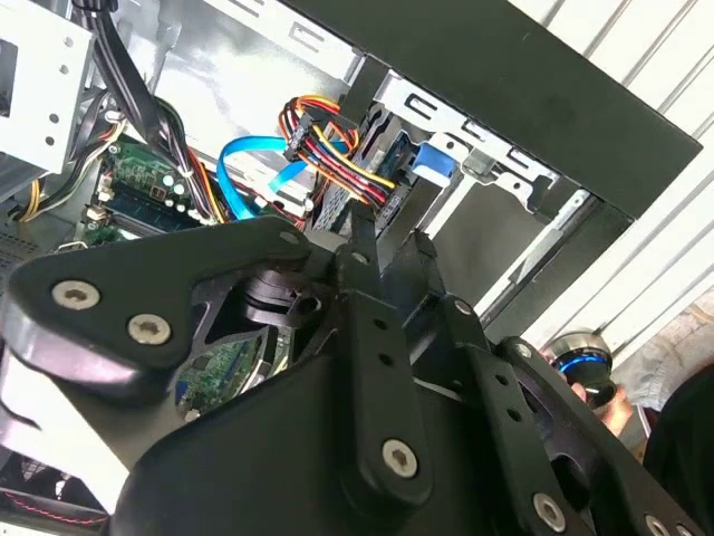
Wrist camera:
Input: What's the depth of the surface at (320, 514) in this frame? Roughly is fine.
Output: 6cm
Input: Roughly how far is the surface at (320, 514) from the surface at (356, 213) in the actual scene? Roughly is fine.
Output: 10cm
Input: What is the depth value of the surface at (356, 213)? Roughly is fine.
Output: 14cm
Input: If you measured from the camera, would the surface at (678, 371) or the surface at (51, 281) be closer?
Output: the surface at (51, 281)
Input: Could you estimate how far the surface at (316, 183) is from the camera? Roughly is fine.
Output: 29cm
